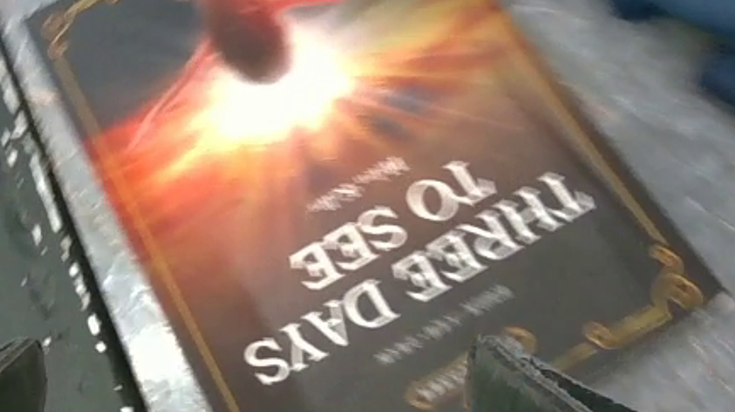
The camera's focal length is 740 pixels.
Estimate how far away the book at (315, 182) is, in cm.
23.5
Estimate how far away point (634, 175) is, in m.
0.219
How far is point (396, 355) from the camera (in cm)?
21.9
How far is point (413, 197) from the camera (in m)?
0.231
